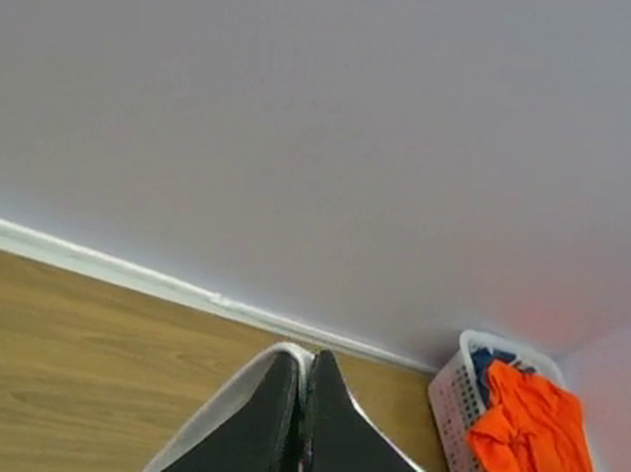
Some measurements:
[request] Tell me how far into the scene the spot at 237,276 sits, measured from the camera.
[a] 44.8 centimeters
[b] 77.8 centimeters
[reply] b
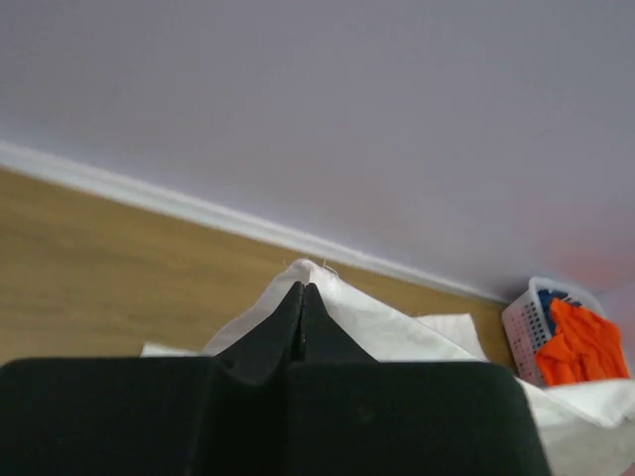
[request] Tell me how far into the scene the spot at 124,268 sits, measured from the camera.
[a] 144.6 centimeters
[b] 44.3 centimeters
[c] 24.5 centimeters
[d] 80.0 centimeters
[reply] b
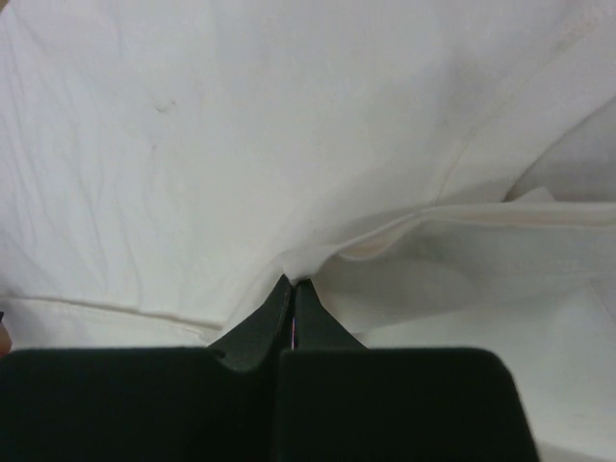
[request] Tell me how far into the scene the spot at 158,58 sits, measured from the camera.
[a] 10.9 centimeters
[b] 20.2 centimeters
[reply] b
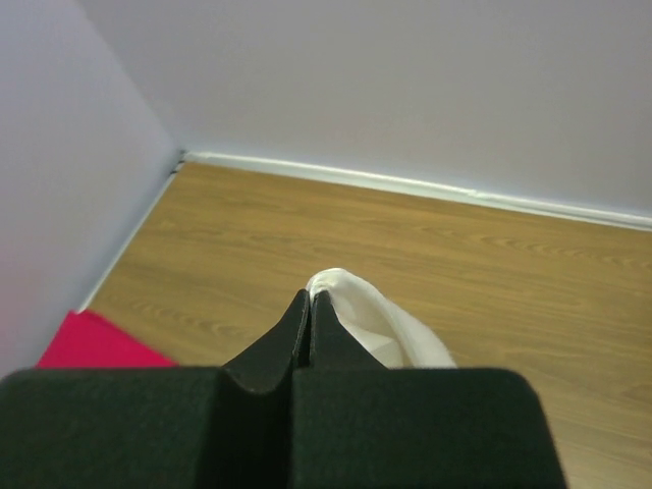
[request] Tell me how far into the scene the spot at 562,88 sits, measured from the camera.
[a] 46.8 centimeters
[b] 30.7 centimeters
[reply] a
